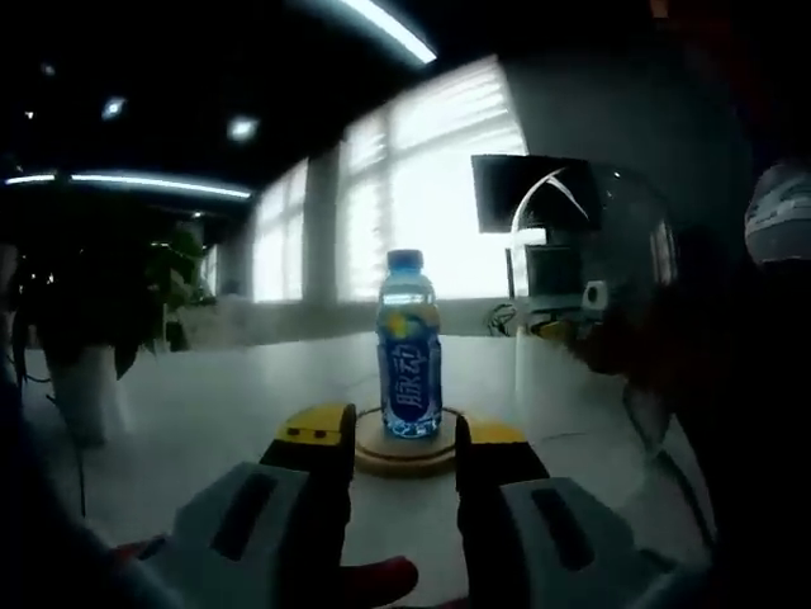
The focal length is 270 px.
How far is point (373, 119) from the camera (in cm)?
222.3
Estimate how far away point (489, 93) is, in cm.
151.7
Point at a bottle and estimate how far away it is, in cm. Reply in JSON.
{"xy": [409, 352], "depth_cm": 26.7}
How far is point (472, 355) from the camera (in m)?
0.75
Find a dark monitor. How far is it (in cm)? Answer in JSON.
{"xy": [504, 178], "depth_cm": 107.5}
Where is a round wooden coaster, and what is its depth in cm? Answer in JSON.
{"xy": [384, 456], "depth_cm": 23.2}
